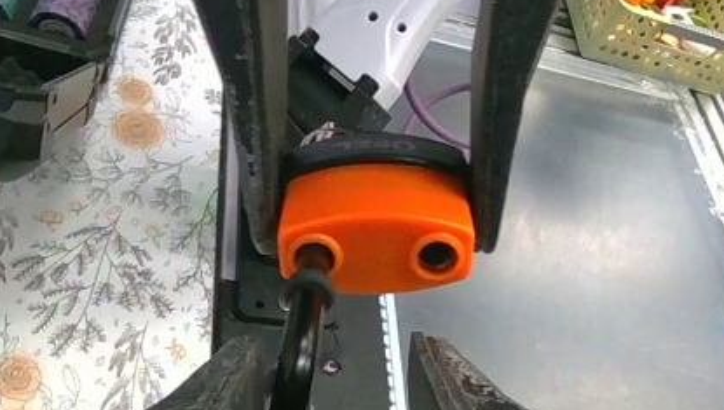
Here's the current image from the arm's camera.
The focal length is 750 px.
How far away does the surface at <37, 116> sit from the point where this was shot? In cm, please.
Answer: 34.7cm, roughly.
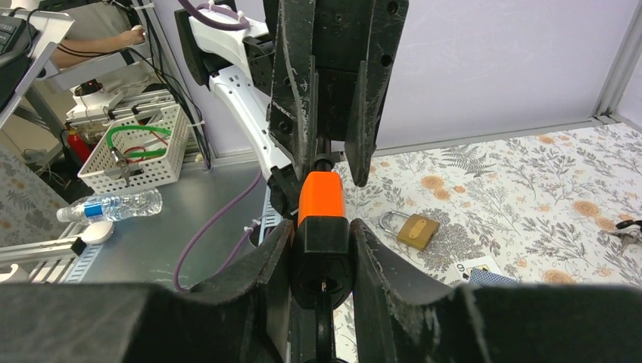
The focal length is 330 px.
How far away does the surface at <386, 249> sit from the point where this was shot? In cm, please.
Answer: 10.3cm, roughly.
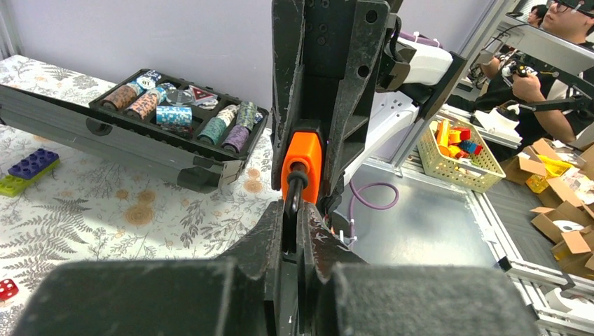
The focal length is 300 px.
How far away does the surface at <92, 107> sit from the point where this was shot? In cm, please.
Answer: 59.0cm, roughly.
